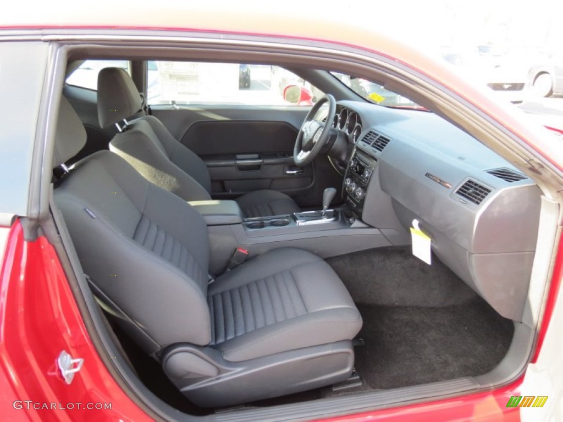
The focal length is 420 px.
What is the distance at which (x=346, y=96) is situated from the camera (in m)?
3.03

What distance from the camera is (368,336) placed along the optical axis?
6.53 ft

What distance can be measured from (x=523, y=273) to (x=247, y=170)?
2247 mm

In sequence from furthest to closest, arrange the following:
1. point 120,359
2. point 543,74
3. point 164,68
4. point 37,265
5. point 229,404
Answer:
point 543,74
point 164,68
point 229,404
point 120,359
point 37,265

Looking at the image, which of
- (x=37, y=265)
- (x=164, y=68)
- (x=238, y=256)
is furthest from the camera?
(x=164, y=68)

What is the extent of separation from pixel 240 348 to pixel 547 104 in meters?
6.64

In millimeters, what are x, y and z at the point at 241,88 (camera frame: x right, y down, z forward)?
(-318, -966, 3305)

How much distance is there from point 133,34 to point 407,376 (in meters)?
1.62

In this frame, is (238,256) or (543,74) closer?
(238,256)

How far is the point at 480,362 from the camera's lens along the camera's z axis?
1.83 metres

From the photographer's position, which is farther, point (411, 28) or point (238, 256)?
point (238, 256)

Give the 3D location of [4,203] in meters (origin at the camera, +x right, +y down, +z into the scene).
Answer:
(-0.54, -0.02, 0.82)

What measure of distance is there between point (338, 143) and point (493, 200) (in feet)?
4.25

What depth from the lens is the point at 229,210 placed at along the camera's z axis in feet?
6.76

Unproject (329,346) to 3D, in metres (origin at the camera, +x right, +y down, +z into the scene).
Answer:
(0.16, 0.45, 1.39)

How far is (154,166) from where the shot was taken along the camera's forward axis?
7.11 feet

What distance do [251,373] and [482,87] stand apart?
1.05 metres

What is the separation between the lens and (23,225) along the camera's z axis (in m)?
0.82

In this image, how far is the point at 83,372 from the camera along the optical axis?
0.94 m

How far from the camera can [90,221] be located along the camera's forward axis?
1.11 meters

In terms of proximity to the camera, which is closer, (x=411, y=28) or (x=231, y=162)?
(x=411, y=28)

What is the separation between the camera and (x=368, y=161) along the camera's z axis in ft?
6.97

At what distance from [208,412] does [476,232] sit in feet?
3.62
